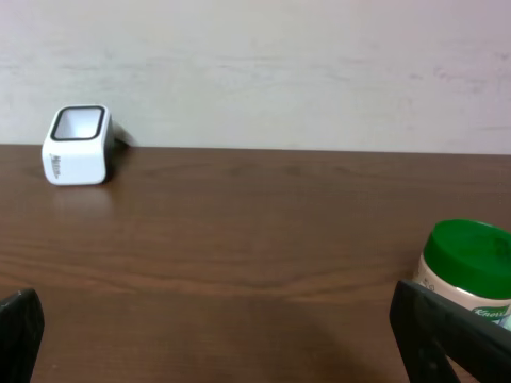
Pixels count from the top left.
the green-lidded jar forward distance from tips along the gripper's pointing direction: 4.8 in.
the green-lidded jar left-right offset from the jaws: Right: 7.2 in.
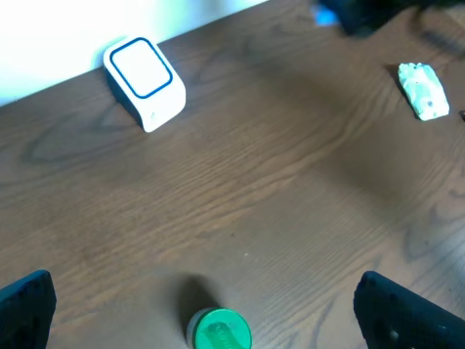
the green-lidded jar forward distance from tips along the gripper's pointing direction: 6.9 in.
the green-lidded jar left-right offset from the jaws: Right: 0.7 in.
